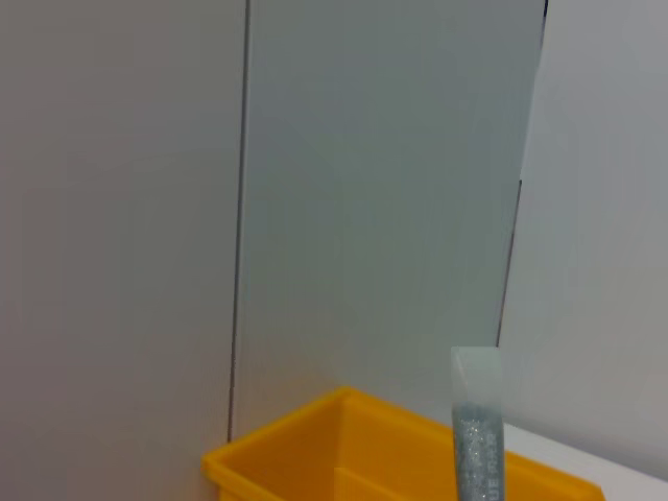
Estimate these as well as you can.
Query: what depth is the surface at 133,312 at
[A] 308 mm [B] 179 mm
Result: [A] 308 mm
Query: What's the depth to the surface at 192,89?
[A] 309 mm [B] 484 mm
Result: [A] 309 mm
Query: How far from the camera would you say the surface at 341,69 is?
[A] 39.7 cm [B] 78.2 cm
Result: [A] 39.7 cm
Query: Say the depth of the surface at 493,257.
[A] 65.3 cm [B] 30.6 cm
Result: [A] 65.3 cm
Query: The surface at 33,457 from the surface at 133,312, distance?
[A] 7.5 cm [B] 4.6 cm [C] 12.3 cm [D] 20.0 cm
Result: [A] 7.5 cm
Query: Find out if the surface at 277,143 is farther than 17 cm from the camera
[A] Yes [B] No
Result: [A] Yes
